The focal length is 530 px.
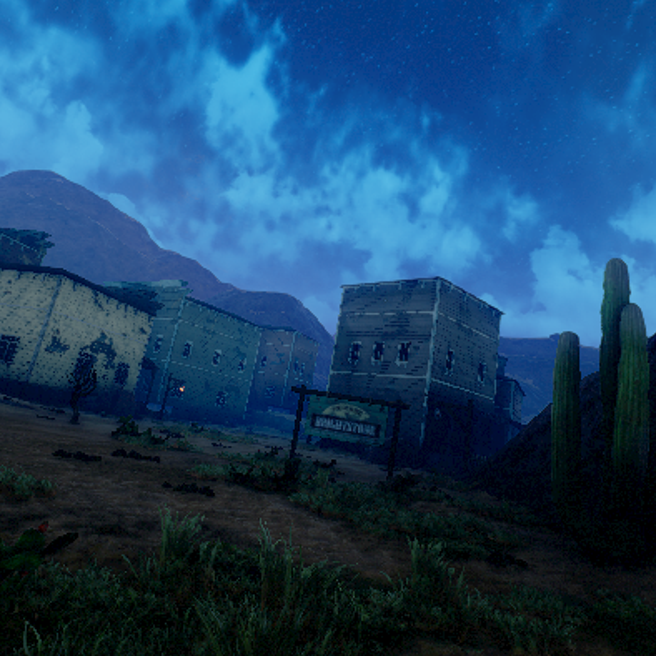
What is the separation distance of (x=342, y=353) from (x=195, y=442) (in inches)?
736

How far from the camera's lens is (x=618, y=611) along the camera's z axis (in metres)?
4.84

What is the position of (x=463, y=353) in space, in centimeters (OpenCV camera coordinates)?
(871, 151, 3460)

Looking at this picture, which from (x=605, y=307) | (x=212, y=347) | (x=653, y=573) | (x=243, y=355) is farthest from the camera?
(x=243, y=355)

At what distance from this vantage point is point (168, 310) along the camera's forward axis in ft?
174

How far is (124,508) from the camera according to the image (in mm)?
5671

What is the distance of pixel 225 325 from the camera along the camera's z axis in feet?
187

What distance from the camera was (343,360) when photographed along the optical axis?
3672cm

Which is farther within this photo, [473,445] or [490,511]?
[473,445]

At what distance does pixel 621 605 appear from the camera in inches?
204

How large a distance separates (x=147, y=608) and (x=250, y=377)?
58.5 m

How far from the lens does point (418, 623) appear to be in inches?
143

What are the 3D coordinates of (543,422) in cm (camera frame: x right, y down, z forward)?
(601, 254, 1528)

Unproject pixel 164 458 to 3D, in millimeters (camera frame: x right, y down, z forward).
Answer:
(-3441, 2680, 11635)

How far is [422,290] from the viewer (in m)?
33.5

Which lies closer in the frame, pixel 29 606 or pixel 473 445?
pixel 29 606

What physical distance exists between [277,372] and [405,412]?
141 ft

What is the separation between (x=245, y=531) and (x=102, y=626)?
3207 millimetres

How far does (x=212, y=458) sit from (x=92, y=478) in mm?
6462

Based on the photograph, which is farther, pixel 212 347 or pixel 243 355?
pixel 243 355

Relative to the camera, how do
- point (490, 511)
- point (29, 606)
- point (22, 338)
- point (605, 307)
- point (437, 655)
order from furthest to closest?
point (22, 338) > point (490, 511) > point (605, 307) > point (437, 655) > point (29, 606)

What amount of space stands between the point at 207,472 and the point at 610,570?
238 inches

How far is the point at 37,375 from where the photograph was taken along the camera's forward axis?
30.0 metres
